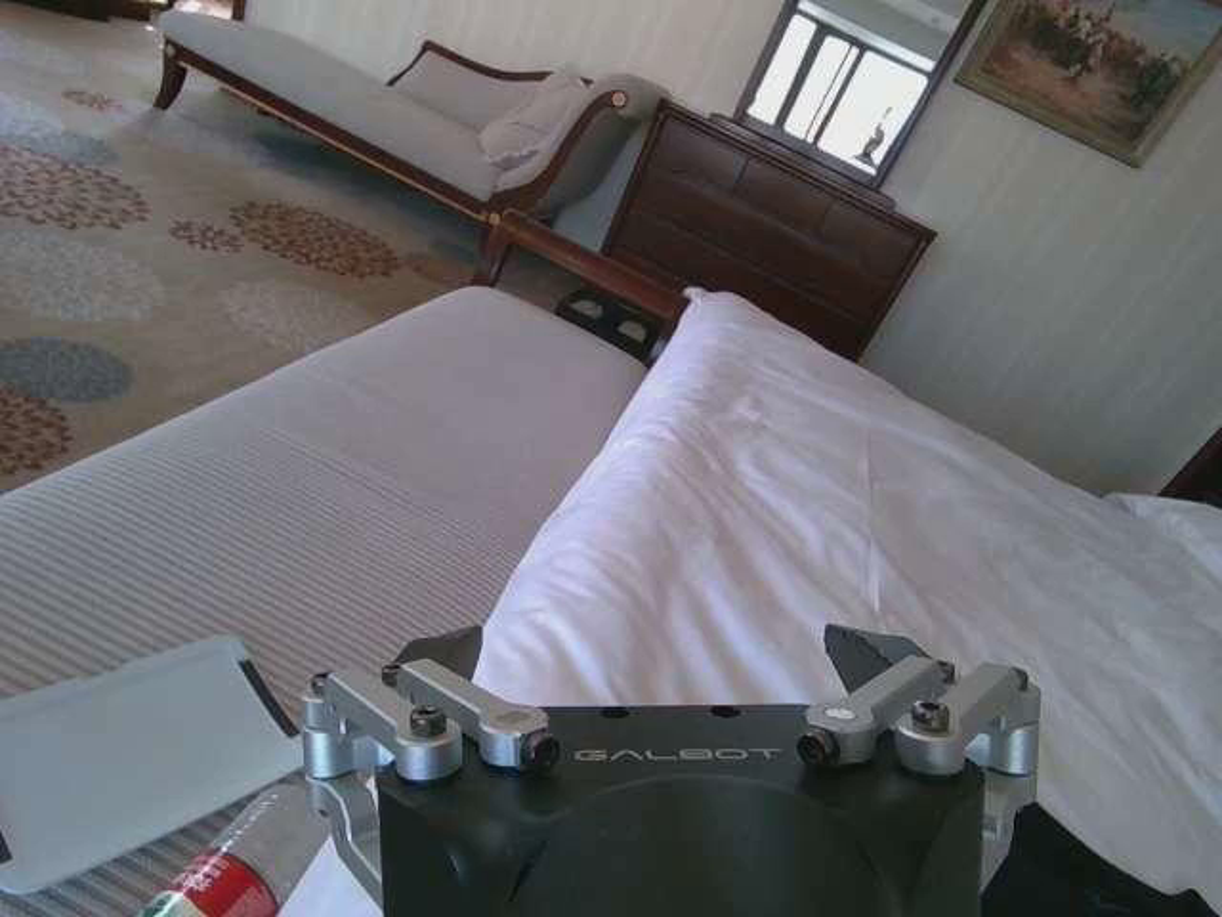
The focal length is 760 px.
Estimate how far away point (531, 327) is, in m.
1.53
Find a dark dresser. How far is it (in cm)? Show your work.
Location: (722, 211)
Edges: (635, 172), (893, 296)
Apparent size = sqrt((893 - 635)**2 + (296 - 172)**2) = 286 px
Real size ~ 112.7 cm
Distance from the camera = focal length * real size / apparent size = 760 * 112.7 / 286 = 299.5 cm
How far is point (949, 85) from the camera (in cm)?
302.1
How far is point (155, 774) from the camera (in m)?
0.52
